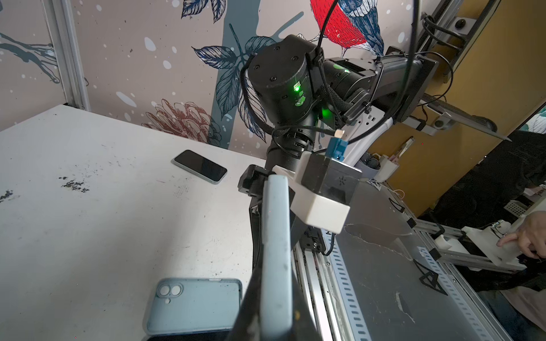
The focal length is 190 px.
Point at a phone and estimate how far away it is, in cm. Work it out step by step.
Pixel: (190, 161)
Edges: (178, 155), (223, 177)
Size in the image = sqrt((223 - 178)**2 + (177 - 155)**2) = 50 px
Real size ~ 14.9 cm
Distance = focal length * real size / size in the image = 190 * 14.9 / 50 = 56.6 cm
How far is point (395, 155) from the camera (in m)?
0.910
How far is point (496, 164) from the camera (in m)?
1.300
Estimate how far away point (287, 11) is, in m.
0.533
